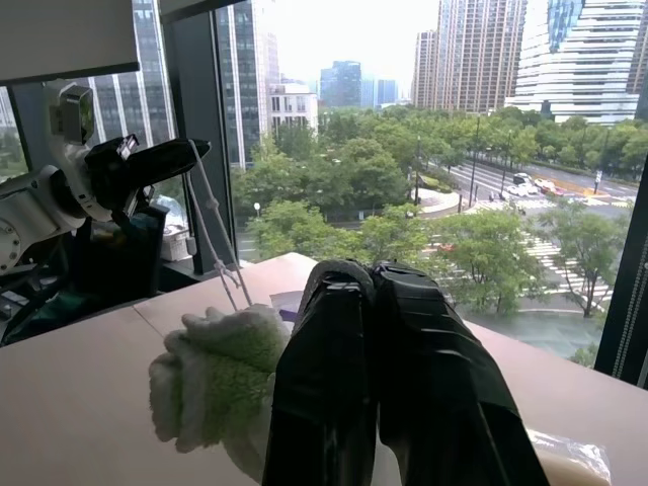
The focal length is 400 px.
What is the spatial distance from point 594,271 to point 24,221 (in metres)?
0.97

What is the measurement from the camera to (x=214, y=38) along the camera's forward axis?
3.134ft

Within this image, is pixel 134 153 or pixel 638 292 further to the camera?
pixel 638 292

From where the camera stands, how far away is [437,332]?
0.209 feet

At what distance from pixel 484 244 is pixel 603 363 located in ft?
1.16

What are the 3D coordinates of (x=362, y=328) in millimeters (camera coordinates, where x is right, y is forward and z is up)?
(8, 67, -15)

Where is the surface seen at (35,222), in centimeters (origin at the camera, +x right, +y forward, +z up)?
(-24.0, 33.7, 1.6)

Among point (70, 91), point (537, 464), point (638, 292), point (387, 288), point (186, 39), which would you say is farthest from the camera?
point (186, 39)

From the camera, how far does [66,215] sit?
0.34m

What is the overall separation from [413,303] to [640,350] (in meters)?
0.82

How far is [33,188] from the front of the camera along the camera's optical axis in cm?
33.2

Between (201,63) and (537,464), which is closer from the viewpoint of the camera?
(537,464)

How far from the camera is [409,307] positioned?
2.73 inches

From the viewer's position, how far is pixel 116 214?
1.110ft

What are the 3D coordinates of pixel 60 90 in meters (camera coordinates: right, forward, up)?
(-0.196, 0.301, 0.115)

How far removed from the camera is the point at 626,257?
0.65 meters

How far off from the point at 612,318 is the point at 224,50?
1089 mm

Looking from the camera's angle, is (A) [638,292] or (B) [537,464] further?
(A) [638,292]

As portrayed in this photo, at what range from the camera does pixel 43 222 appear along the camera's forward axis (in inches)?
13.36

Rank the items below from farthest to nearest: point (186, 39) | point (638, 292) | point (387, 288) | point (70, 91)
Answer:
point (186, 39) > point (638, 292) > point (70, 91) > point (387, 288)

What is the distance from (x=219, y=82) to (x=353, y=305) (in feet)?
3.41

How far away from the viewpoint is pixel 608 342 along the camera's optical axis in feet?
2.31

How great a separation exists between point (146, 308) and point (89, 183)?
43.4 centimetres
